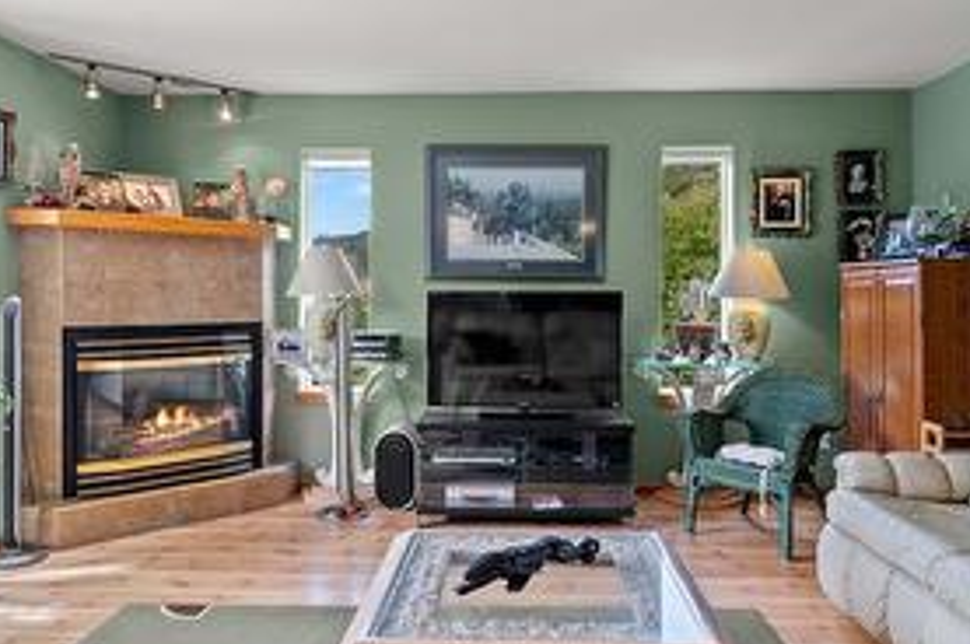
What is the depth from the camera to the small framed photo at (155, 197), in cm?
434.0
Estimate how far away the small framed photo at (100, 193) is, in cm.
413.3
